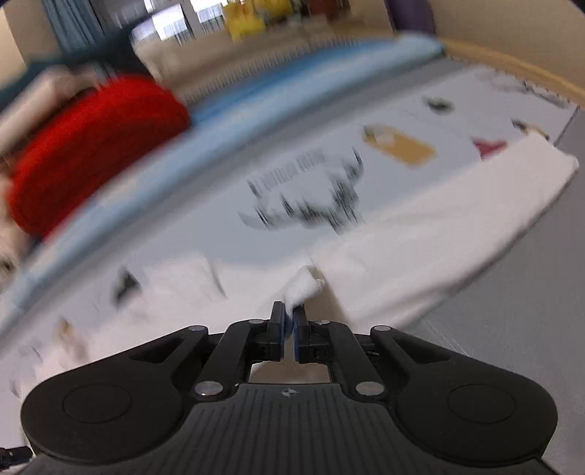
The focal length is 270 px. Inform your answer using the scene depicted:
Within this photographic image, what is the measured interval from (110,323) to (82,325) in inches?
3.15

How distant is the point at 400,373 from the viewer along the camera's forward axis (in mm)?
64

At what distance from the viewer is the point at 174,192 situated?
1.524 ft

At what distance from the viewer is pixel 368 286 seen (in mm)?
231

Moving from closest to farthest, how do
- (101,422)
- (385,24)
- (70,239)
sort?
(101,422) < (70,239) < (385,24)

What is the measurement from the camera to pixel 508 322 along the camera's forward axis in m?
0.164

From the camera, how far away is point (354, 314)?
0.214 meters

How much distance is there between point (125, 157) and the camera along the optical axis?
565 mm

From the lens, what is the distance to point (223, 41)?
139.0cm

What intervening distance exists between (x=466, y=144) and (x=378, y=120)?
0.525 feet

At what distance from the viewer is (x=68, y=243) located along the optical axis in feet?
1.552

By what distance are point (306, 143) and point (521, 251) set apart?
0.352 meters

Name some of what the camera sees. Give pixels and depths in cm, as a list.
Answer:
- red folded blanket (95, 146): 49.5 cm
- light blue sheet strip (293, 91): 56.0 cm

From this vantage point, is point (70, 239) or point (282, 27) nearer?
point (70, 239)

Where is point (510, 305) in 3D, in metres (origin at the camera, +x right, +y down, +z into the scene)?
(0.185, 0.050, 0.171)

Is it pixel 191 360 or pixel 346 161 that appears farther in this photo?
pixel 346 161

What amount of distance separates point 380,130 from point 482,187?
19.6 centimetres

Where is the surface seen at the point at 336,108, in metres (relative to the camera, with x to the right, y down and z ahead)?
(0.092, -0.272, 0.491)
